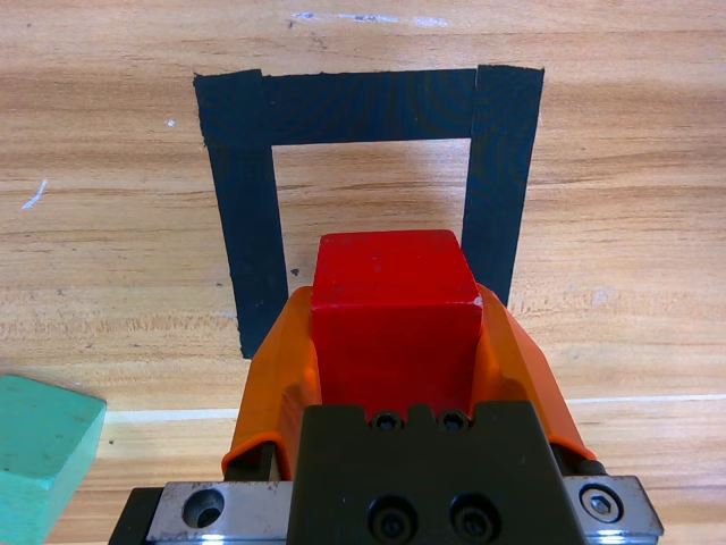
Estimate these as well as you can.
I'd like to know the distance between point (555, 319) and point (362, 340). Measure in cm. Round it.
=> ~10 cm.
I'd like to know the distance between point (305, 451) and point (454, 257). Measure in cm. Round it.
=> ~7 cm.
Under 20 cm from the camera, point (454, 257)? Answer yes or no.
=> Yes.
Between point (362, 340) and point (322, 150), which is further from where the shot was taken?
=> Point (322, 150).
